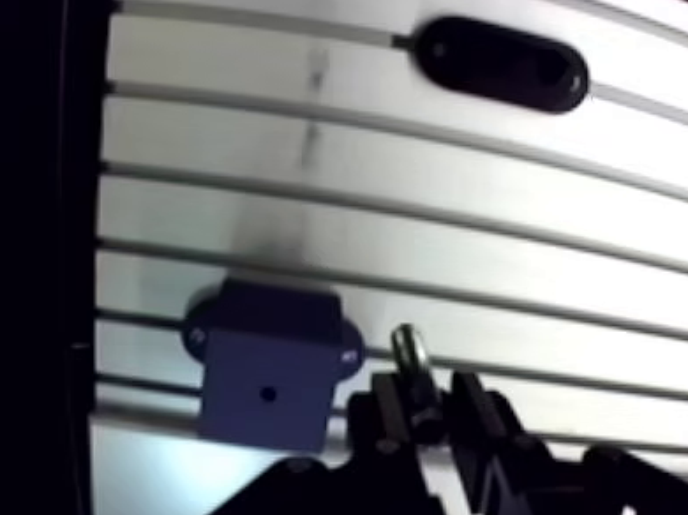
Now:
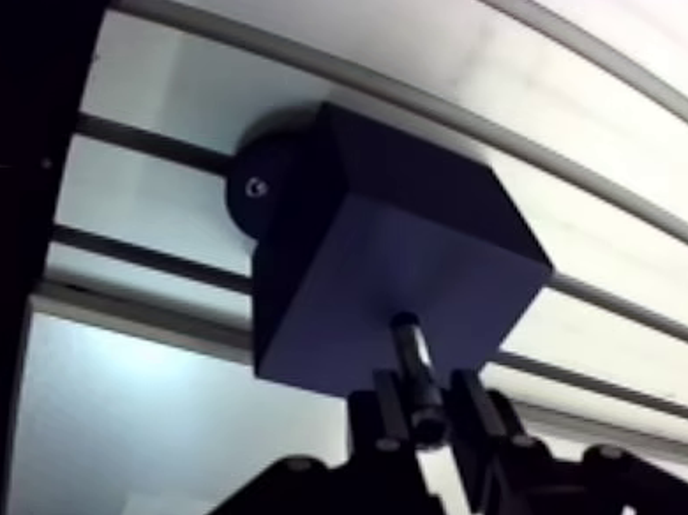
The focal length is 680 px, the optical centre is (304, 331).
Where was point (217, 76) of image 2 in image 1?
[163, 276]
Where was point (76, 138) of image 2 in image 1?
[98, 322]
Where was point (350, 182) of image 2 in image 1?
[214, 323]
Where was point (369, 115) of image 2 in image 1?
[254, 281]
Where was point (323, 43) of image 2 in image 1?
[214, 246]
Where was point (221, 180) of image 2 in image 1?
[180, 333]
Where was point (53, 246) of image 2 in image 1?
[98, 386]
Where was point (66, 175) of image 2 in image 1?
[96, 345]
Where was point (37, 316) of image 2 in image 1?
[93, 427]
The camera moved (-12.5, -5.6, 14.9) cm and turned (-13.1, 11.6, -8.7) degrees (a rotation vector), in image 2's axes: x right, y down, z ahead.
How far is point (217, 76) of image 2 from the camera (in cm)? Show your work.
Same point in image 1: (163, 276)
Lens distortion: too large to triangulate
Depth by eye ≈ 22.5 cm
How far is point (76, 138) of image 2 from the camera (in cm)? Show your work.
Same point in image 1: (98, 322)
Lens distortion: too large to triangulate
Depth by eye ≈ 23.5 cm
